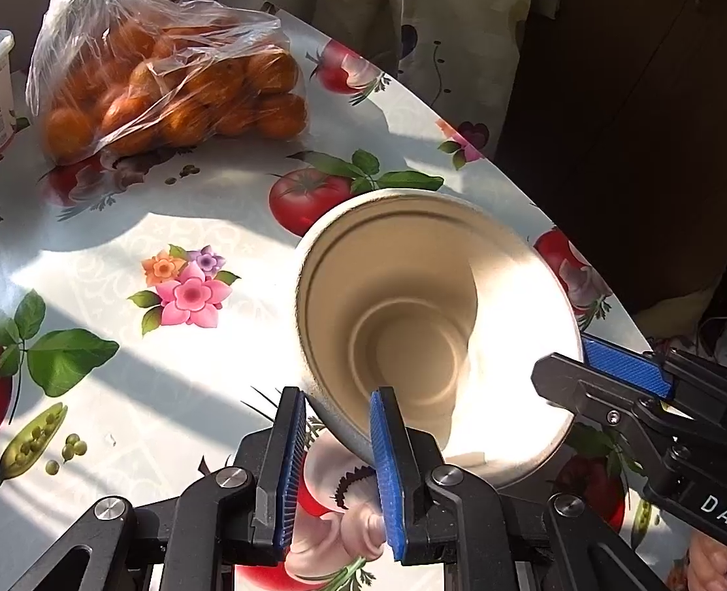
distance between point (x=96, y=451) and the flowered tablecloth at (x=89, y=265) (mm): 105
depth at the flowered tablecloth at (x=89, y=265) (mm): 187
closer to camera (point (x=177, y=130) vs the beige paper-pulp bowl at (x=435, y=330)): beige paper-pulp bowl at (x=435, y=330)
